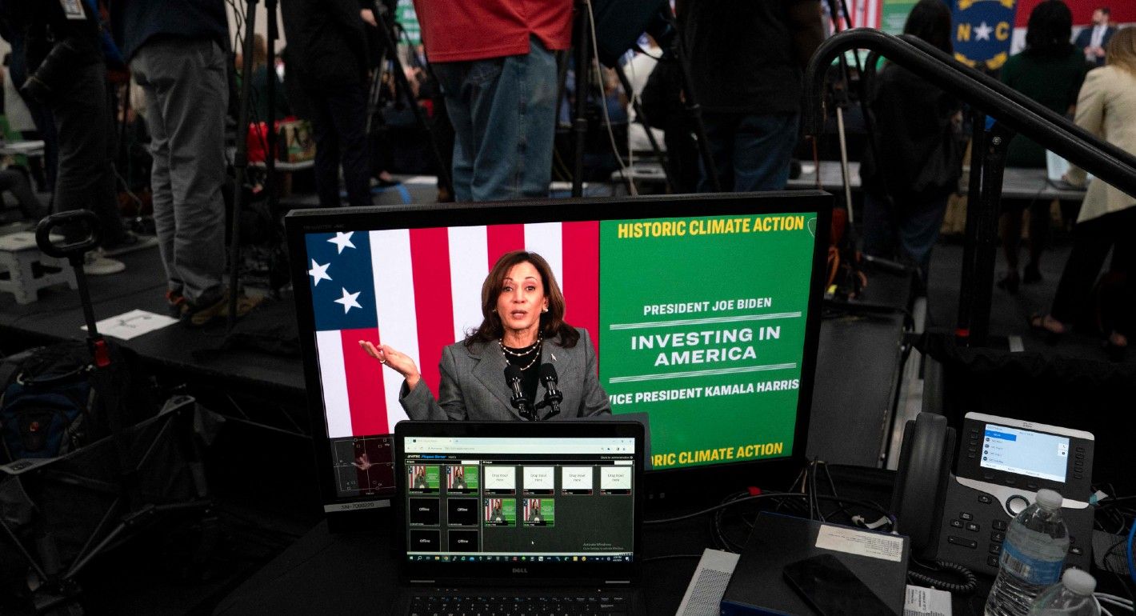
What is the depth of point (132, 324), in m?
2.717
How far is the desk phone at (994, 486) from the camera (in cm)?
99.4
